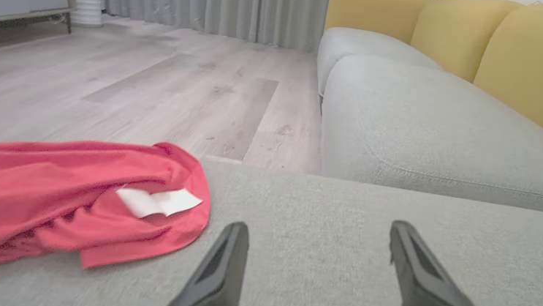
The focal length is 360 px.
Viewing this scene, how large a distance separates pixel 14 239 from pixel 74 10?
2960 millimetres

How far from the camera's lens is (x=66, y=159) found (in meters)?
0.317

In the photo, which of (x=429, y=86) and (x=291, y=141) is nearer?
(x=429, y=86)

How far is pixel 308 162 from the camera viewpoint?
132.8 centimetres

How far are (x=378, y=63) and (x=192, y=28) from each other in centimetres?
284.1

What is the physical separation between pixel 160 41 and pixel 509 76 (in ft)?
8.264

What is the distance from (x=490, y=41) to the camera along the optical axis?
1.422 metres

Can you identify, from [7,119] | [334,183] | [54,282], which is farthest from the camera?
[7,119]

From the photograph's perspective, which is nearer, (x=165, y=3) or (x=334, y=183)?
(x=334, y=183)

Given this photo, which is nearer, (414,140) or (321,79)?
(414,140)

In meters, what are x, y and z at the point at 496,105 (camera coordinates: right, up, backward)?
(0.665, 0.147, -1.005)

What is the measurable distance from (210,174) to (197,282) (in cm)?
29.9

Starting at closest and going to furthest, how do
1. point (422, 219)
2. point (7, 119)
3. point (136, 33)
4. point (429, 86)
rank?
point (422, 219), point (429, 86), point (7, 119), point (136, 33)

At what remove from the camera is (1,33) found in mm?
2474

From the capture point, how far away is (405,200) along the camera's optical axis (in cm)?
37.1

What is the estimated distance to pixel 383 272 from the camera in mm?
246

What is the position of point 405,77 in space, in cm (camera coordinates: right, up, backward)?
(40.6, 22.7, -107.4)

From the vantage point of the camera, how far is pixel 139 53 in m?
2.484

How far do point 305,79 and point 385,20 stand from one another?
2.424ft

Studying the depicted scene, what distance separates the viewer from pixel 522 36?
3.946ft

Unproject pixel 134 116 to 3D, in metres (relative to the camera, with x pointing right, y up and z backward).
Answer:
(-0.532, 0.136, -1.506)

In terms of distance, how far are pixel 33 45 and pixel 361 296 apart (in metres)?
2.610

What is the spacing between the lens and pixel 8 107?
4.708ft
